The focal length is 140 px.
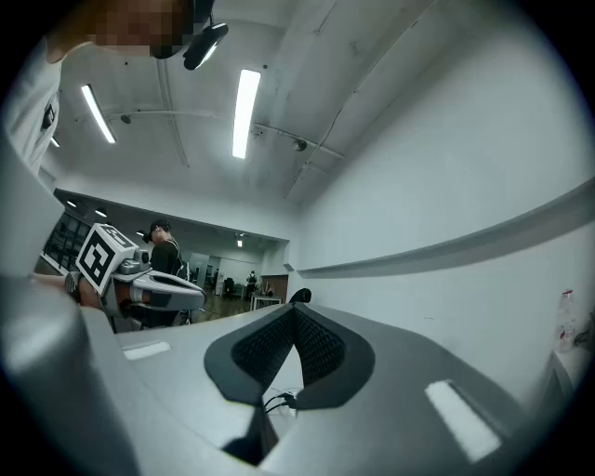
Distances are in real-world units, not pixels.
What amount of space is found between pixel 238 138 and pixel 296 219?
215.4cm

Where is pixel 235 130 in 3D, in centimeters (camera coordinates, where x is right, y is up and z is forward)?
(-75.4, 126.5, 137.7)

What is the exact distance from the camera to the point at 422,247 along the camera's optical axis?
2.513 ft

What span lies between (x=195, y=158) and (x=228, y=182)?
859 millimetres

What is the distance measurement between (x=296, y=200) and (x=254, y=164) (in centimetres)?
131.3

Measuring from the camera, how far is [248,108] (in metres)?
1.127

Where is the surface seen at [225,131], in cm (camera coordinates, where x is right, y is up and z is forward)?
(-112.4, 160.6, 173.0)

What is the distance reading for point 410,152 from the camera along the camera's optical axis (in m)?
0.901

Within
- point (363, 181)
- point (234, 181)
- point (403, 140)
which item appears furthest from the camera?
point (234, 181)

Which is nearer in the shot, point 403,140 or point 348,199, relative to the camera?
point 403,140

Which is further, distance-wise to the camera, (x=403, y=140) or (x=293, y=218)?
(x=293, y=218)

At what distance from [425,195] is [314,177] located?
6.714 ft

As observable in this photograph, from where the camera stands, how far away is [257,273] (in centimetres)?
549.0

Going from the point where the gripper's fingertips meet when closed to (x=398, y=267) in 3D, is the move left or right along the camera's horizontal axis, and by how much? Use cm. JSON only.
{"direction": "right", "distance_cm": 89.1}

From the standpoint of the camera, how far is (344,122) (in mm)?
1465

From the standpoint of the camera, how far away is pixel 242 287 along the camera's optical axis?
5100mm

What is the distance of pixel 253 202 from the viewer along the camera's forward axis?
117.42 inches

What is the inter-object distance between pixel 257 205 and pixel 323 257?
1883 millimetres

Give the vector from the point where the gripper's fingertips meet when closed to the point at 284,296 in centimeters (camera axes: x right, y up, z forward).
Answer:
(-39.6, -173.6, 374.7)

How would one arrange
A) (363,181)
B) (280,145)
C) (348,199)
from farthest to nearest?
(280,145)
(348,199)
(363,181)

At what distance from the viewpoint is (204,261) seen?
15.942 feet

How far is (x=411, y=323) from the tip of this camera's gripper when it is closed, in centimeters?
129.5

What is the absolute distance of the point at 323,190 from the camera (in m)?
2.417

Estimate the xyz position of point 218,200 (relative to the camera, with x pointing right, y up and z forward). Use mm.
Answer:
(-1685, 728, 2666)

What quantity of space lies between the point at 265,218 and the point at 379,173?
2.373 m

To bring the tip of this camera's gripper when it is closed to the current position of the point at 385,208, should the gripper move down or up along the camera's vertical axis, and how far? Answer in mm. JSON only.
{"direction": "up", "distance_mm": 290}

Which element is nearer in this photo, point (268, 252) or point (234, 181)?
point (234, 181)
